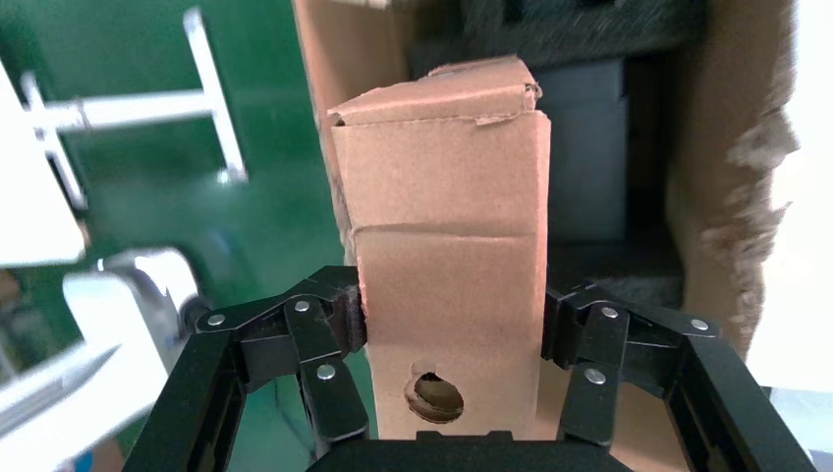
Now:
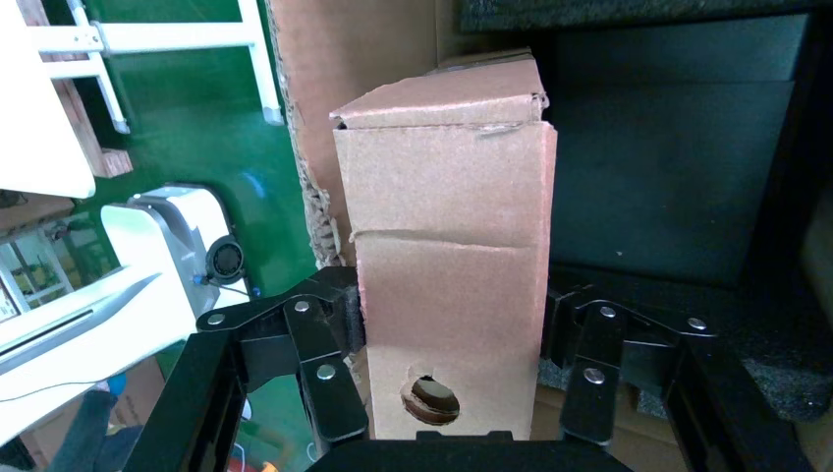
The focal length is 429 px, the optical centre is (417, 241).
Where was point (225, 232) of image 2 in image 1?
[194, 291]
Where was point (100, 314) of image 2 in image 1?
[70, 384]
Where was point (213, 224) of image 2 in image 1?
[182, 284]
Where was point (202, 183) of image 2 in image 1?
[168, 244]
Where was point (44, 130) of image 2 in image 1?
[33, 201]
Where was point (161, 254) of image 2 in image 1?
[132, 318]
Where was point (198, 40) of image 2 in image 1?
[167, 112]
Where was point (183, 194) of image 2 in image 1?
[149, 256]
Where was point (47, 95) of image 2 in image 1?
[38, 169]
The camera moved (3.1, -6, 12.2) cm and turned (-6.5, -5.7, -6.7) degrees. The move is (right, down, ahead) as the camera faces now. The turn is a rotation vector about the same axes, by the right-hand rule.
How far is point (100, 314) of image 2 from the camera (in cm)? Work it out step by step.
In image 1: (70, 384)
Lens distortion: small
With the camera's turn undone = (70, 384) rotated by (6.5, 5.7, 6.7) degrees = (133, 289)
Parallax in x = 133 - 100 = 33 px
Pixels from centre = 133 - 417 = -284 px
Depth = (focal length * move right - pixels from centre * move ahead) / parallax = (429 * 3.1 - (-284) * 12.2) / 33 = (1329.9 - (-3464.8)) / 33 = 4794.7 / 33 = 145.3 cm
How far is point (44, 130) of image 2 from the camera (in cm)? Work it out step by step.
In image 1: (33, 201)
Lens distortion: small
With the camera's turn undone = (33, 201) rotated by (6.5, 5.7, 6.7) degrees = (106, 116)
Parallax in x = 106 - 44 = 62 px
Pixels from centre = 106 - 417 = -311 px
Depth = (focal length * move right - pixels from centre * move ahead) / parallax = (429 * 3.1 - (-311) * 12.2) / 62 = (1329.9 - (-3794.2)) / 62 = 5124.1 / 62 = 82.6 cm
